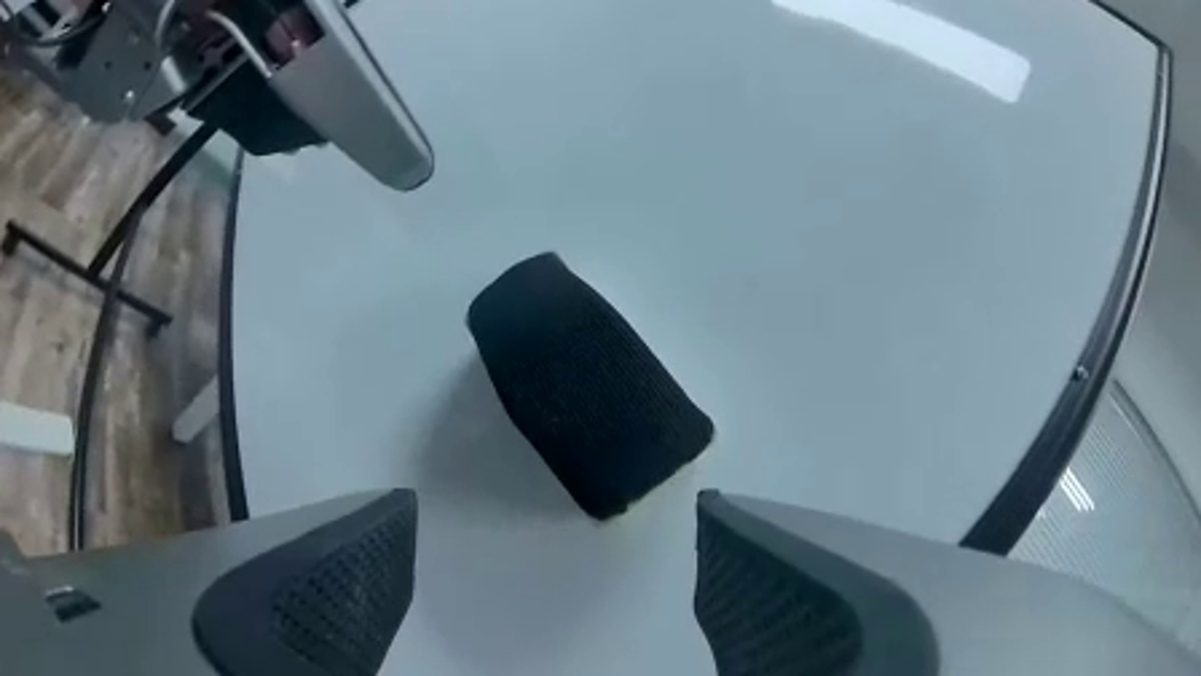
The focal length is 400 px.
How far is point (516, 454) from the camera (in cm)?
16.6
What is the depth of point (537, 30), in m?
0.34
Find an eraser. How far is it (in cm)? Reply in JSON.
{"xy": [591, 387], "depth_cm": 13.6}
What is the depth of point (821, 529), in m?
0.06
